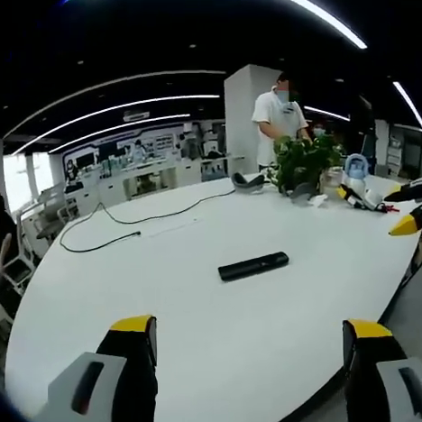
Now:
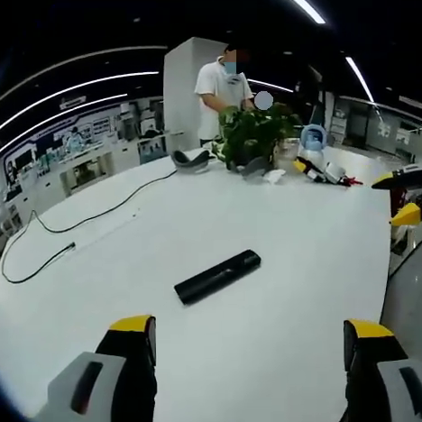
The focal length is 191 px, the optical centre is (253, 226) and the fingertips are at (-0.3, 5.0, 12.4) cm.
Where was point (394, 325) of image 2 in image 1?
[400, 326]
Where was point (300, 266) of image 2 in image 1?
[321, 269]
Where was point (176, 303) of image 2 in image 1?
[216, 280]
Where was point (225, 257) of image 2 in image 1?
[263, 254]
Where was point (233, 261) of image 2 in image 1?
[268, 257]
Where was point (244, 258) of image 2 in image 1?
[277, 257]
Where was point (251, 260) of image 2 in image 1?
[282, 259]
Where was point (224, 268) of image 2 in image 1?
[260, 261]
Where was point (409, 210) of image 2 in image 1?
[405, 220]
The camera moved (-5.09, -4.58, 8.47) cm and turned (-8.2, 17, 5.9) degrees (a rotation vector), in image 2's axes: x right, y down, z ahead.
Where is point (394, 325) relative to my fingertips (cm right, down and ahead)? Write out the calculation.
Match in image 1: (400, 326)
Lens distortion: too large to triangulate
Depth: about 19.4 cm
Right of the camera: about 20.8 cm
Down from the camera: about 14.6 cm
From the fingertips = (right, down, depth) - fingertips = (20.8, 14.6, 19.4) - (-0.3, 5.0, 12.4) = (21.1, 9.6, 7.0) cm
Between the fingers? no
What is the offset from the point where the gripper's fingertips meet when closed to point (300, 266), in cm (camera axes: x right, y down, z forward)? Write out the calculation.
Match in image 1: (321, 269)
Lens distortion: too large to triangulate
Depth: about 32.2 cm
Right of the camera: about 8.3 cm
Down from the camera: about 7.0 cm
From the fingertips = (right, down, depth) - fingertips = (8.3, 7.0, 32.2) - (-0.3, 5.0, 12.4) = (8.6, 2.0, 19.8) cm
Between the fingers? no
